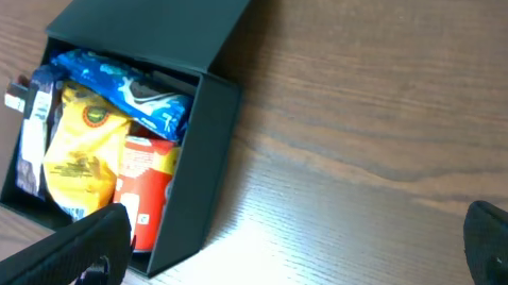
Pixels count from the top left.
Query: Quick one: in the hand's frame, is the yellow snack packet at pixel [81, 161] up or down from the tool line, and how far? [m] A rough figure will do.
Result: The gripper should go 0.12 m down.
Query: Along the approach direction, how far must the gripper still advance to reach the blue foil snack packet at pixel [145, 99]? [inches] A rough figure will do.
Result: Something like 8 in.
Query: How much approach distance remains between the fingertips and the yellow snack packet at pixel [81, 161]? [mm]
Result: Still 209 mm.
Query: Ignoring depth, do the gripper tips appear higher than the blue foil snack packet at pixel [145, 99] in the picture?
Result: No.
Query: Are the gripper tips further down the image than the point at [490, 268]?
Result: No.
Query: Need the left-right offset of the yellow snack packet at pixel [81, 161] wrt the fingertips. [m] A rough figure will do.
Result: Maybe 0.21 m left.
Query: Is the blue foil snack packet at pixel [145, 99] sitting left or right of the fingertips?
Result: Left, that's it.
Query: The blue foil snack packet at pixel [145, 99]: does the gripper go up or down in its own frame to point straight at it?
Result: Move the gripper down.
